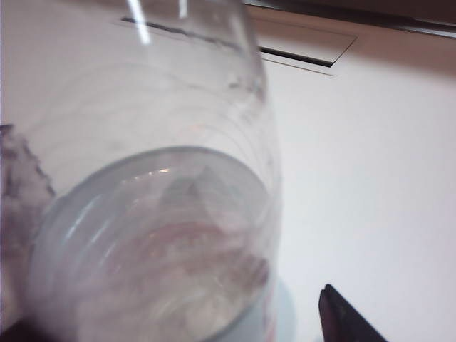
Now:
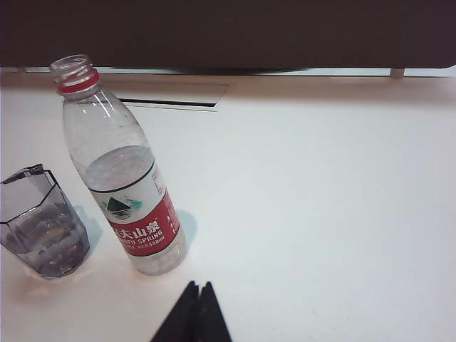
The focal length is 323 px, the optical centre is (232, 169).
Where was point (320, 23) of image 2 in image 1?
out of view
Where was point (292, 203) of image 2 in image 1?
out of view
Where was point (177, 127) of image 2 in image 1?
[266, 92]
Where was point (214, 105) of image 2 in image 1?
[331, 64]
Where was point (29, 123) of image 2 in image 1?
[59, 45]
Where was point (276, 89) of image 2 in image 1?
[438, 58]
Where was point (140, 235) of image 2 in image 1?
out of view
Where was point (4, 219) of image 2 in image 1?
out of view
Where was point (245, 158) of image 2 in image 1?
[395, 180]
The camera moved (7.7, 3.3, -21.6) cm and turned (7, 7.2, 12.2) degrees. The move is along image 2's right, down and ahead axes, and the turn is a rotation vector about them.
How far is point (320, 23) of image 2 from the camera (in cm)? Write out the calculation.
Match in image 1: out of view, so can't triangulate
Estimated depth ≈ 56.9 cm
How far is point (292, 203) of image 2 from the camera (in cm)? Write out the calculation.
Match in image 1: out of view, so can't triangulate
Estimated depth ≈ 39.9 cm
